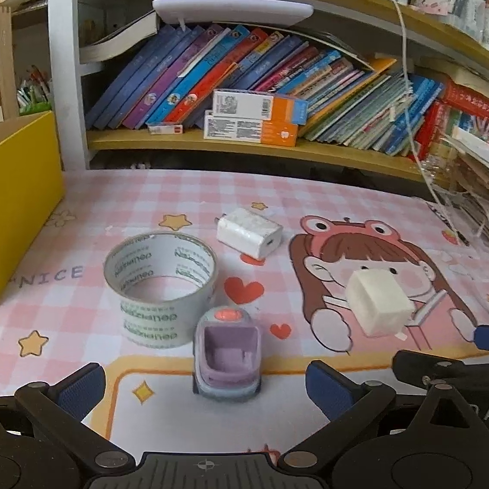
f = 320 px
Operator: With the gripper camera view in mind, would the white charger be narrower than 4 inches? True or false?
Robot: True
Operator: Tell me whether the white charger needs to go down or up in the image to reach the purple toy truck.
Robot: Down
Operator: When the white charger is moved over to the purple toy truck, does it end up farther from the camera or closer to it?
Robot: Closer
